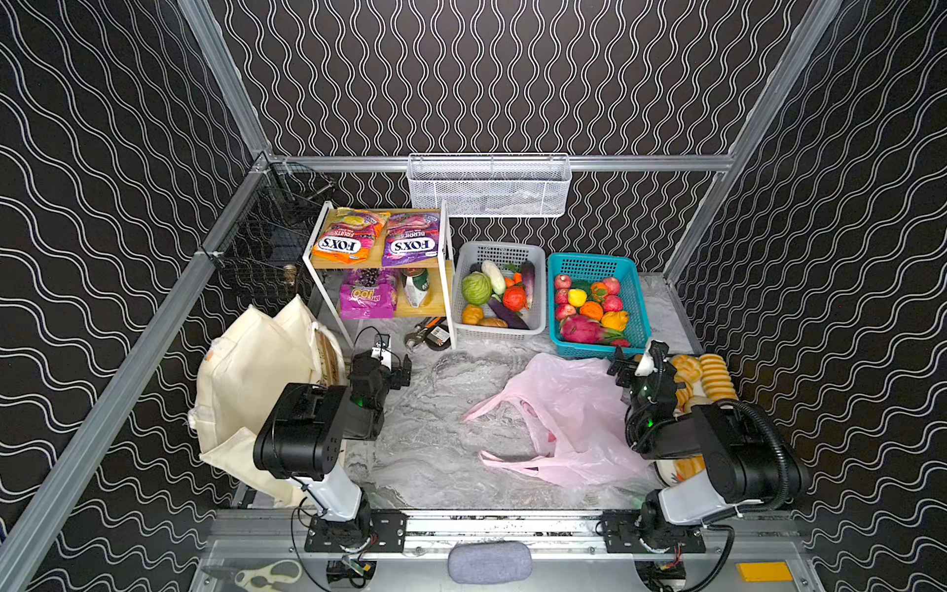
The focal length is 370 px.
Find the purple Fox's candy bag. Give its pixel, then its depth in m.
(409, 237), 0.796 m
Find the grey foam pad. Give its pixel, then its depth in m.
(485, 562), 0.702 m
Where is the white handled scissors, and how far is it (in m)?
(288, 571), 0.714 m
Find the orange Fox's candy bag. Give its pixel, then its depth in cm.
(348, 238), 79.4 cm
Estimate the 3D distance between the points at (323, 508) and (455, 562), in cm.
28.4
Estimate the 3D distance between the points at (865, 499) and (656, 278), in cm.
74.5
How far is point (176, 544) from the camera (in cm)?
67.7
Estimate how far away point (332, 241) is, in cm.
79.5
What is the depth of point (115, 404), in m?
0.520
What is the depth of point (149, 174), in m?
0.608
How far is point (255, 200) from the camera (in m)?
0.846
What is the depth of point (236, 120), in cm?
84.9
